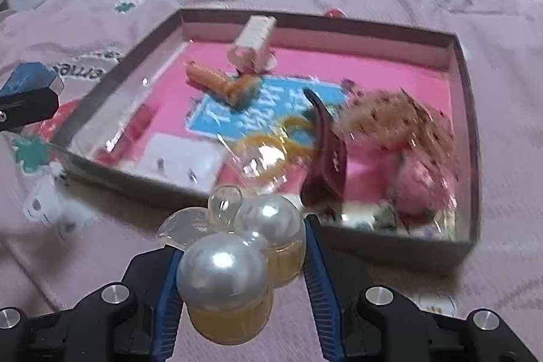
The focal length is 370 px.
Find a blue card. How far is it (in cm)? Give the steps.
Position in the image: (281, 99)
Edge pixels: (187, 129), (329, 83)
Size in pixels = √((329 − 187)² + (129 − 83)²) = 149 px
Actual size ≈ 13.0 cm
Depth = focal length × actual size / size in pixels = 370 × 13.0 / 149 = 32.3 cm
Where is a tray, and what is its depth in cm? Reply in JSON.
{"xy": [394, 55], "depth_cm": 33.6}
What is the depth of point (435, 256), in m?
0.175
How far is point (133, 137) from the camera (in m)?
0.294
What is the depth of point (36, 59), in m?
0.445
